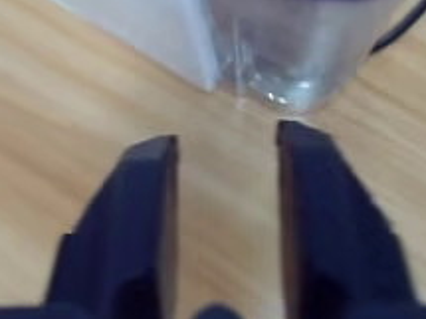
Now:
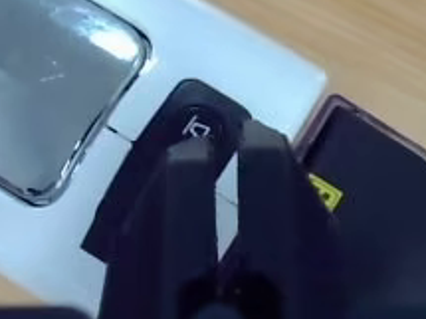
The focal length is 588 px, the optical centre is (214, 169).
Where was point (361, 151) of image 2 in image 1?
out of view
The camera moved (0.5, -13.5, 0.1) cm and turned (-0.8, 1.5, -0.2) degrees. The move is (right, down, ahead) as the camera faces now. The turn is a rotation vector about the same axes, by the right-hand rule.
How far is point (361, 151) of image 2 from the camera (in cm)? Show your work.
In image 1: out of view, so can't triangulate
Depth by eye ≈ 18.6 cm
